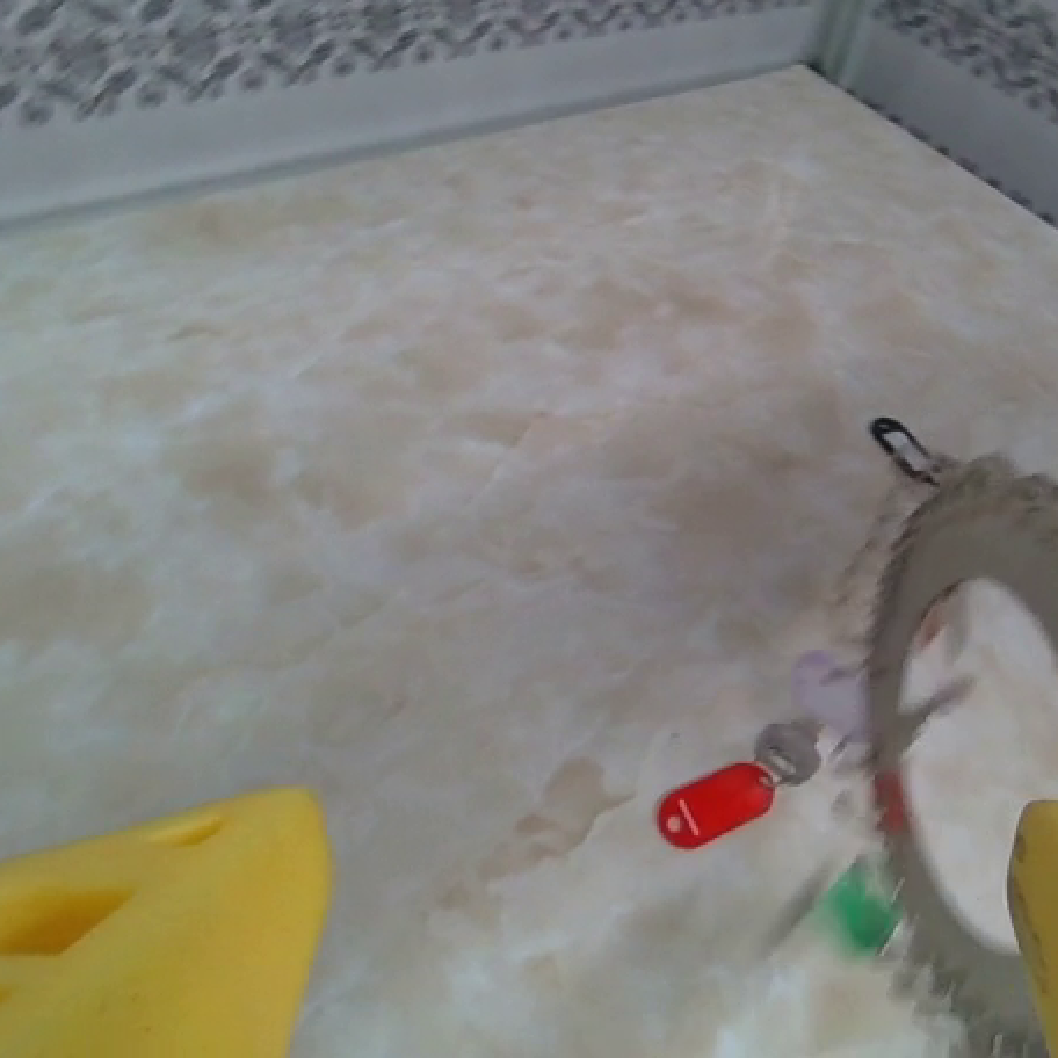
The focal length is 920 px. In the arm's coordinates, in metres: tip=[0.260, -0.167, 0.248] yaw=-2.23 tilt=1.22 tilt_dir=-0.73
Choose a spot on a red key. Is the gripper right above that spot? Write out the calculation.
Red key: at (713, 808)
Where the gripper would land: below the image
Offset right in the image: about 0.062 m
Offset up in the image: about 0.115 m
Image right, in the arm's axes = (cos(yaw), sin(yaw)) = (cos(-2.23), sin(-2.23)) = (-0.612, -0.790)
Image up, in the arm's axes = (-sin(yaw), cos(yaw)) = (0.790, -0.612)
Move = offset right * image right + offset up * image up = 0.062 * (-0.612, -0.790) + 0.115 * (0.790, -0.612) = (0.053, -0.119) m
New position = tip + move = (0.260, -0.167) + (0.053, -0.119) = (0.313, -0.286) m
Distance to move = sqrt(0.053^2 + (-0.119)^2) = 0.130 m
Lined up (within 0.02 m)? 0.130 >= 0.02, so no
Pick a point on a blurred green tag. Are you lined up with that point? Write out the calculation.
Blurred green tag: at (861, 910)
Where the gripper would land: below the image
Offset right in the image: about 0.118 m
Offset up in the image: about 0.083 m
Image right, in the arm's axes = (cos(yaw), sin(yaw)) = (cos(-2.23), sin(-2.23)) = (-0.612, -0.790)
Image up, in the arm's axes = (-sin(yaw), cos(yaw)) = (0.790, -0.612)
Move = offset right * image right + offset up * image up = 0.118 * (-0.612, -0.790) + 0.083 * (0.790, -0.612) = (-0.007, -0.144) m
New position = tip + move = (0.260, -0.167) + (-0.007, -0.144) = (0.253, -0.311) m
Distance to move = sqrt((-0.007)^2 + (-0.144)^2) = 0.144 m
Lined up (within 0.02 m)? 0.144 >= 0.02, so no
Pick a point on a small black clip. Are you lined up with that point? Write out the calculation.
Small black clip: at (899, 439)
Where the gripper would land: below the image
Offset right in the image: about 0.174 m
Offset up in the image: about 0.339 m
Image right, in the arm's axes = (cos(yaw), sin(yaw)) = (cos(-2.23), sin(-2.23)) = (-0.612, -0.790)
Image up, in the arm's axes = (-sin(yaw), cos(yaw)) = (0.790, -0.612)
Move = offset right * image right + offset up * image up = 0.174 * (-0.612, -0.790) + 0.339 * (0.790, -0.612) = (0.161, -0.345) m
New position = tip + move = (0.260, -0.167) + (0.161, -0.345) = (0.421, -0.512) m
Distance to move = sqrt(0.161^2 + (-0.345)^2) = 0.381 m
Lined up (within 0.02 m)? 0.381 >= 0.02, so no
